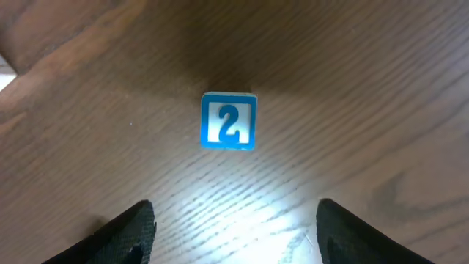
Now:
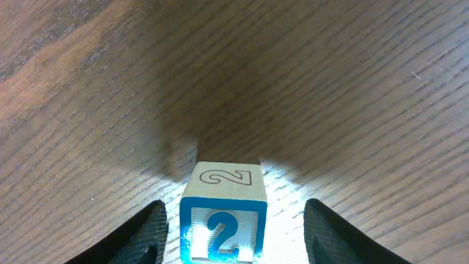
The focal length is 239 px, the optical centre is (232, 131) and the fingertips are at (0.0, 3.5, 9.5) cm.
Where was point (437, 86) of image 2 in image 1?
[366, 36]
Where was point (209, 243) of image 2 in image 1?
[220, 129]
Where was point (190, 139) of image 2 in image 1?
[204, 76]
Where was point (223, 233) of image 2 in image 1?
[229, 121]
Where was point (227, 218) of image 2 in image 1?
[231, 109]
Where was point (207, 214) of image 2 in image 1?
[218, 107]
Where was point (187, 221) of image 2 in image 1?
[206, 113]
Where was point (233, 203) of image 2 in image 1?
[235, 98]
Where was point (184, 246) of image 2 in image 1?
[203, 133]
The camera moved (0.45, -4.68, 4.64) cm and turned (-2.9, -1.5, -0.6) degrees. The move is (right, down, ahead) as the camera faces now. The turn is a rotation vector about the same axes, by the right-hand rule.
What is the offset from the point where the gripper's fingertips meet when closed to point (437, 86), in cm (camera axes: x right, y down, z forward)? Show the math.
Same point in image 1: (366, 36)
Lens distortion: small
Corrected for the turn = (366, 36) rotated by (2.9, 1.5, 0.6) degrees = (379, 22)
Disparity in y = 22 − 86 = -64 px
Pixels from centre = 22 − 131 = -109 px
Depth = (focal length × move down − pixels from centre × move ahead) ÷ disparity = (239 × (-4.68) − (-109) × 4.64) ÷ (-64) = (-1118.52 − (-505.76)) ÷ (-64) = -612.76 ÷ (-64) = 9.6 cm
Right of the camera = (x − centre x) × depth ÷ focal length = (437 − 232) × 9.6 ÷ 239 = 8.2 cm
Down from the camera = (y − centre y) × depth ÷ focal length = (86 − 131) × 9.6 ÷ 239 = -1.8 cm
From the fingertips = (right, down, depth) − fingertips = (8.2, -1.8, 9.6) − (0.0, 3.5, 9.5) = (8.2, -5.3, 0.1) cm
Between the fingers? no
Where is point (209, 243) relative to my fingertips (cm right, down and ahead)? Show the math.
Same point in image 1: (220, 129)
Lens distortion: small
Corrected for the turn = (220, 129) rotated by (2.9, 1.5, 0.6) degrees = (226, 117)
Disparity in y = 117 − 243 = -126 px
Pixels from centre = 117 − 131 = -14 px
Depth = (focal length × move down − pixels from centre × move ahead) ÷ disparity = (239 × (-4.68) − (-14) × 4.64) ÷ (-126) = (-1118.52 − (-64.96)) ÷ (-126) = -1053.56 ÷ (-126) = 8.4 cm
Right of the camera = (x − centre x) × depth ÷ focal length = (209 − 232) × 8.4 ÷ 239 = -0.8 cm
Down from the camera = (y − centre y) × depth ÷ focal length = (243 − 131) × 8.4 ÷ 239 = 3.9 cm
From the fingertips = (right, down, depth) − fingertips = (-0.8, 3.9, 8.4) − (0.0, 3.5, 9.5) = (-0.8, 0.4, -1.1) cm
Between the fingers? yes
